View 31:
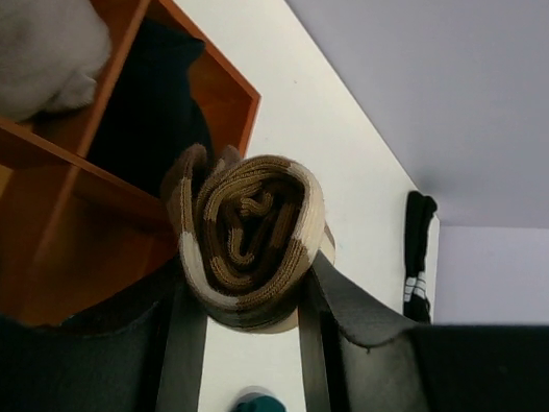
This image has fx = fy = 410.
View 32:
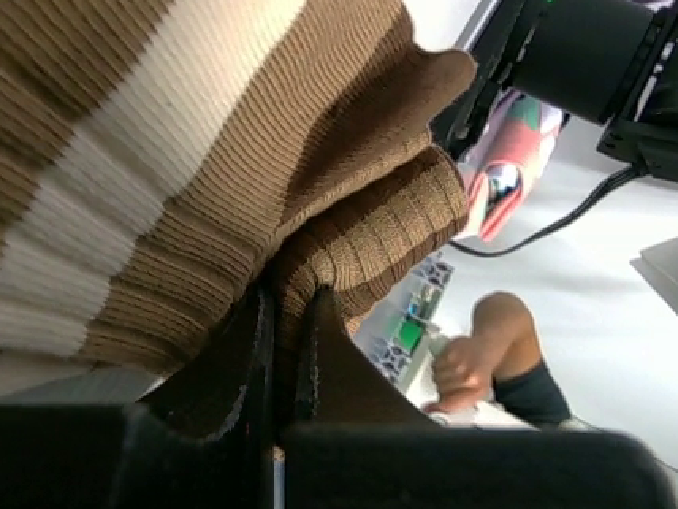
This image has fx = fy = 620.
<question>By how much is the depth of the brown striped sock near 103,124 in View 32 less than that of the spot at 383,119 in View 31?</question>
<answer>0.46 metres</answer>
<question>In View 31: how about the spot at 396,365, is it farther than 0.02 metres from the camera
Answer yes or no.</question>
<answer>yes</answer>
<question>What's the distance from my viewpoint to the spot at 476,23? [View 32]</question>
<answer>0.27 metres</answer>
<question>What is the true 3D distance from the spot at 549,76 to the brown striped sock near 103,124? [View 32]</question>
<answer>0.30 metres</answer>
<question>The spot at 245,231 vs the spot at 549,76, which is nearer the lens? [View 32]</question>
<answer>the spot at 245,231</answer>
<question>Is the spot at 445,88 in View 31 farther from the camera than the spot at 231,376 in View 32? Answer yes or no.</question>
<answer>yes</answer>
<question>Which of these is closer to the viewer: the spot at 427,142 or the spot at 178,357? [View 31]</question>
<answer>the spot at 178,357</answer>
